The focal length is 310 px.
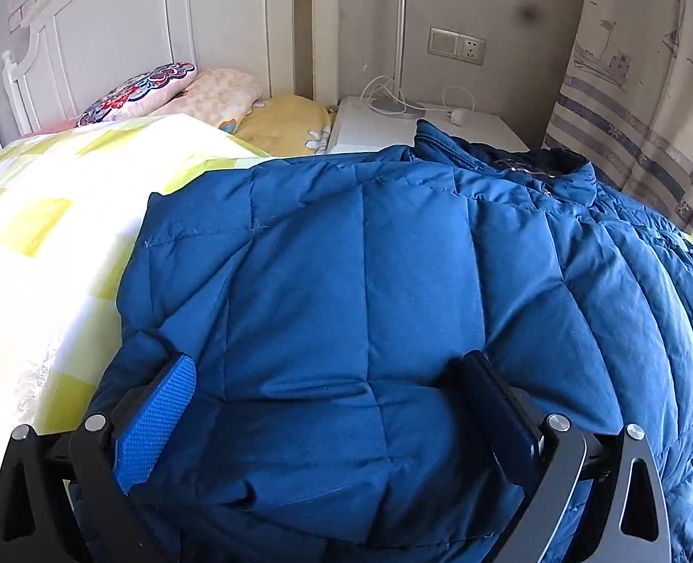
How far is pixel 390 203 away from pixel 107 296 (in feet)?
0.566

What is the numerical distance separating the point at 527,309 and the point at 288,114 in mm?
719

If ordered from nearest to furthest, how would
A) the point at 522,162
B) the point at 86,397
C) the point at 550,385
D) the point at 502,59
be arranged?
the point at 550,385, the point at 86,397, the point at 522,162, the point at 502,59

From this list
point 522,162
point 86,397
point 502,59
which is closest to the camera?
point 86,397

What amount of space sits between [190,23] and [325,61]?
41.8 cm

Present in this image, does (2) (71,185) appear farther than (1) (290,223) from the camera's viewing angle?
Yes

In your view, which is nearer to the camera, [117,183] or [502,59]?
[117,183]

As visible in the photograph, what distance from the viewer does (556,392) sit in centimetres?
8.8

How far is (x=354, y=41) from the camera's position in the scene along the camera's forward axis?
0.667 m

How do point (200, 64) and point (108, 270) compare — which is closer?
point (108, 270)

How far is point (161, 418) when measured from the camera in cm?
7.4

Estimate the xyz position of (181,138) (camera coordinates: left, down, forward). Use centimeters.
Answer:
(15.0, -13.0, 23.8)

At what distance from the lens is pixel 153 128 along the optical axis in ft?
0.727

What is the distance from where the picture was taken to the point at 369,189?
12.8 centimetres

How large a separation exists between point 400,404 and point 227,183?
4.68 inches

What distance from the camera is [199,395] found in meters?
0.095

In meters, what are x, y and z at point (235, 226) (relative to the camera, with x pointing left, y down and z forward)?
(0.046, -0.023, 0.123)

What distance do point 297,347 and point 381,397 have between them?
0.100 ft

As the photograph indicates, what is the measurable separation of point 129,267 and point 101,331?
0.062 metres

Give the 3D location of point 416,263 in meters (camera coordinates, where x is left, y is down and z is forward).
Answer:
(-0.025, -0.006, 0.111)

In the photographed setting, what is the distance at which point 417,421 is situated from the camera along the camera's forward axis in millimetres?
88

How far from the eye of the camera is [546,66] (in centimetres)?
63.7

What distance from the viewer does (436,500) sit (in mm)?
71
